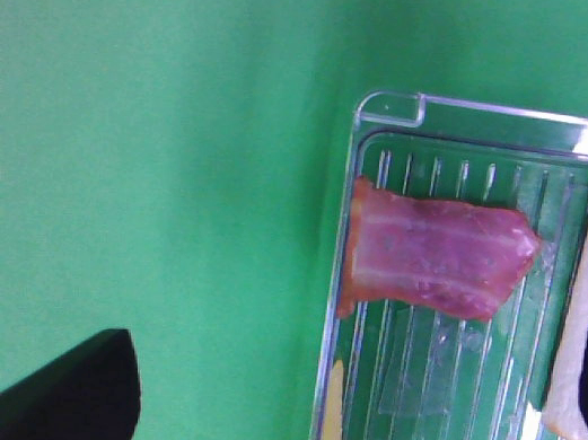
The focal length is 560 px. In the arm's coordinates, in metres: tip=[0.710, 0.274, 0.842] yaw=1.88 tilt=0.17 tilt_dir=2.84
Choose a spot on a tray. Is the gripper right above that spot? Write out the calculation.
Tray: pixel (445, 434)
Going straight down, the gripper lands at: (329, 237)
Error right in the image ≈ 0.052 m
Error up in the image ≈ -0.091 m
Image right, in the arm's axes = (cos(yaw), sin(yaw)) = (cos(1.88), sin(1.88)) = (-0.304, 0.953)
Image up, in the arm's axes = (-sin(yaw), cos(yaw)) = (-0.953, -0.304)
Move = error right × image right + error up × image up = 0.052 × (-0.304, 0.953) + (-0.091) × (-0.953, -0.304) = (0.071, 0.077) m
New position = tip + move = (0.710, 0.274) + (0.071, 0.077) = (0.781, 0.351) m
Distance to move = √(0.071² + 0.077²) = 0.105 m
Lined up (within 0.02 m)? 0.105 ≥ 0.02, so no
